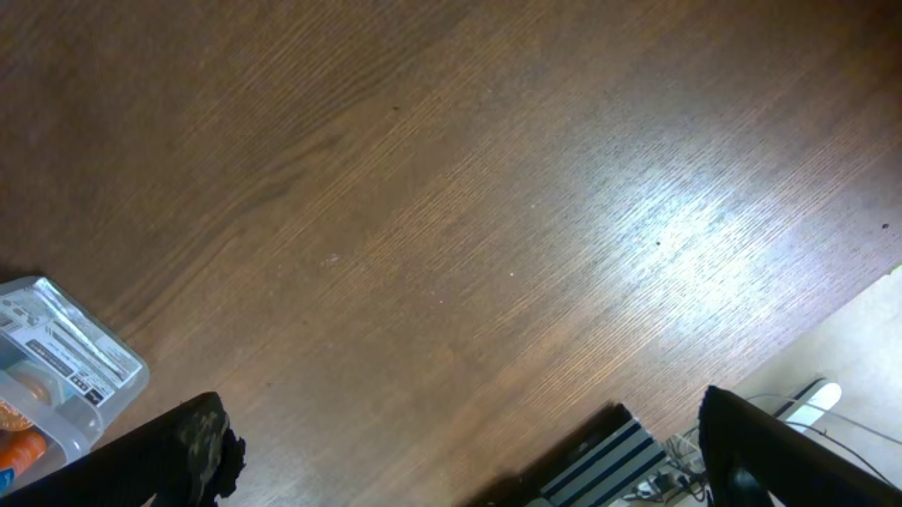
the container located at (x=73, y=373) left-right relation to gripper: left
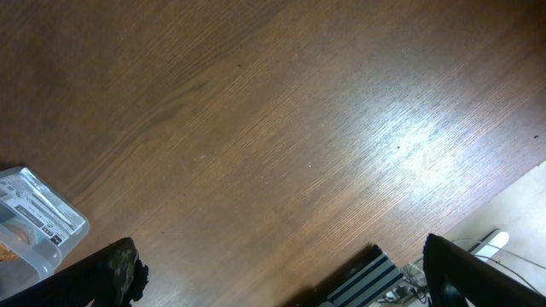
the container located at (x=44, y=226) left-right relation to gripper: left
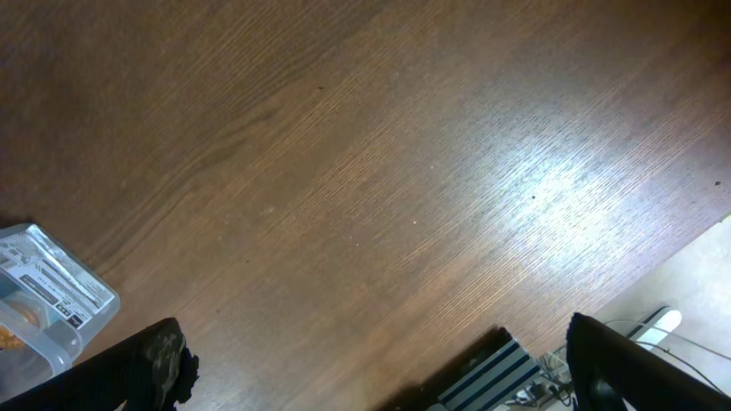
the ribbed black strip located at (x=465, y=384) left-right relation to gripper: right
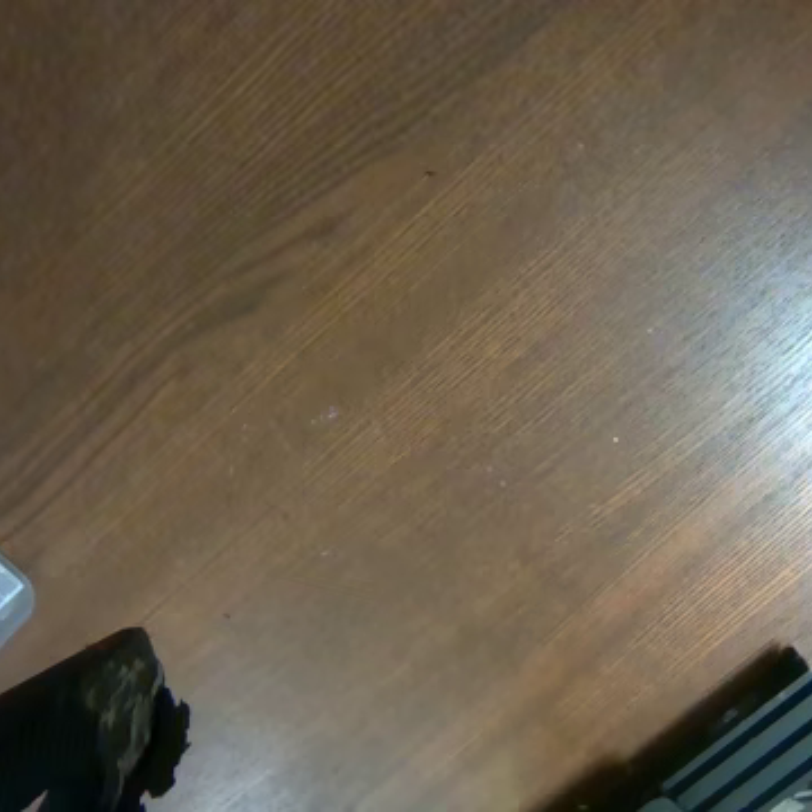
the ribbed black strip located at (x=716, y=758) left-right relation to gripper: right
